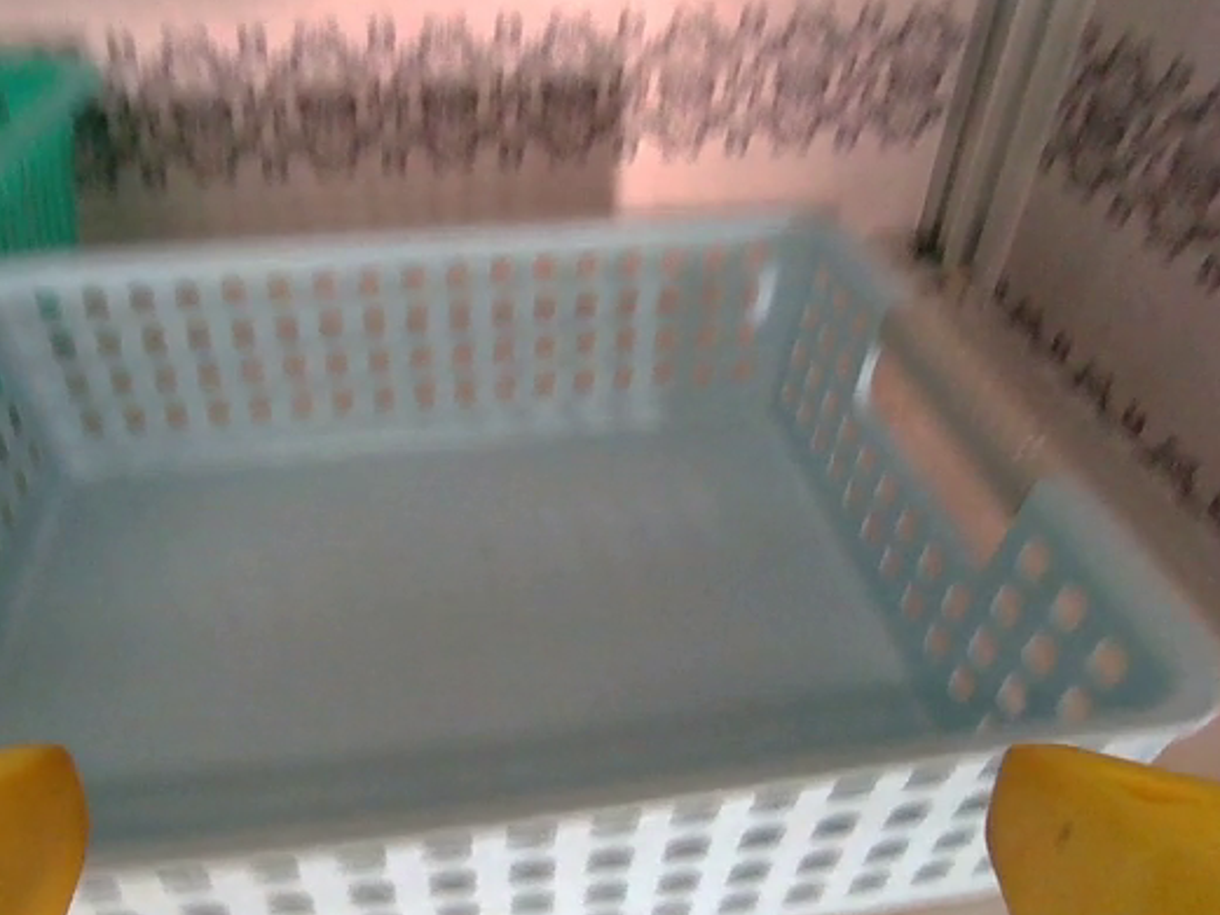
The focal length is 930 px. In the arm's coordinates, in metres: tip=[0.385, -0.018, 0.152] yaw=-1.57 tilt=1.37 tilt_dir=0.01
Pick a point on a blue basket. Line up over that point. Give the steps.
Blue basket: at (371, 342)
Going straight down, the gripper lands: below the picture
Gap right in the picture: about -0.059 m
Gap up in the picture: about 0.227 m
Picture right, in the arm's axes = (cos(yaw), sin(yaw)) = (cos(-1.57), sin(-1.57)) = (0.001, -1.000)
Picture up, in the arm's axes = (-sin(yaw), cos(yaw)) = (1.000, 0.001)
Move = gap right * picture right + gap up * picture up = -0.059 * (0.001, -1.000) + 0.227 * (1.000, 0.001) = (0.227, 0.059) m
Target = tip + move = (0.385, -0.018) + (0.227, 0.059) = (0.612, 0.041) m
Distance to move = sqrt(0.227^2 + 0.059^2) = 0.235 m
Already lined up (within 0.02 m)? 0.235 >= 0.02, so no
